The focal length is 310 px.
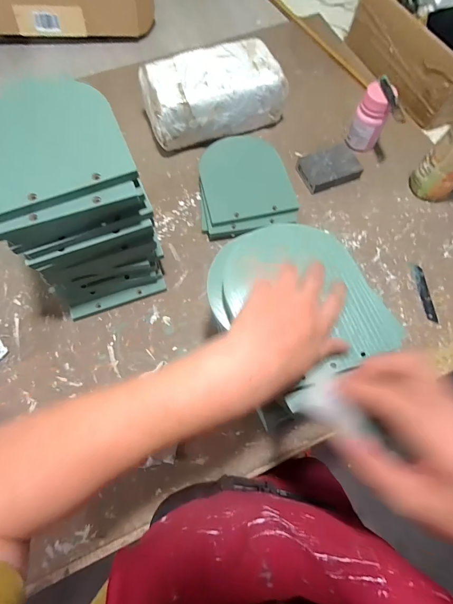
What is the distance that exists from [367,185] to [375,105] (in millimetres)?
130

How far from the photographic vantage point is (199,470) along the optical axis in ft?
1.346

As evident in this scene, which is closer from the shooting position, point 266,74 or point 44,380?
point 44,380

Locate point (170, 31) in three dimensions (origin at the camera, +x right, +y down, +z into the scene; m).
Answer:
(-0.135, -0.650, 0.754)

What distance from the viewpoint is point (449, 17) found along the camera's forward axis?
64.9 cm

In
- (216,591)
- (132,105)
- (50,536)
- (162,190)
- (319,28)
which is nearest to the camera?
(216,591)

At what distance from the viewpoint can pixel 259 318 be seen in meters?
0.241

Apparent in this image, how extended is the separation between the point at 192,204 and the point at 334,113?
371 millimetres

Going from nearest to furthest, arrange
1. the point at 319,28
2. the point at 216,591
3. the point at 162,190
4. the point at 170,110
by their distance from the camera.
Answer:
the point at 216,591 → the point at 170,110 → the point at 162,190 → the point at 319,28

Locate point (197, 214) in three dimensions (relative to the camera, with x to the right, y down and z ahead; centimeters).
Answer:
(-5.2, -15.6, 55.5)

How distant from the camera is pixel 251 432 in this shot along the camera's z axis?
426mm

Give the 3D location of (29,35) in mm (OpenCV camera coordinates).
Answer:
(-442, -600, 704)

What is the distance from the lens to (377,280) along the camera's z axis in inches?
20.22

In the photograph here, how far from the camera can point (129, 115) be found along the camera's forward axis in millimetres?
646

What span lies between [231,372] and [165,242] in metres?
0.370

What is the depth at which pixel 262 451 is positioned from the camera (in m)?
0.418

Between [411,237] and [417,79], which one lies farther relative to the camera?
[417,79]

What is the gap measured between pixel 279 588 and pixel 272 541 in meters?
0.035

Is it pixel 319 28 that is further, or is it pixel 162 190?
pixel 319 28

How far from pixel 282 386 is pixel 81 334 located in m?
0.357

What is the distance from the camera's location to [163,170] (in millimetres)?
598

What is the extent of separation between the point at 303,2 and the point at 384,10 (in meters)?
0.297

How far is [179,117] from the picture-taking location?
0.533m
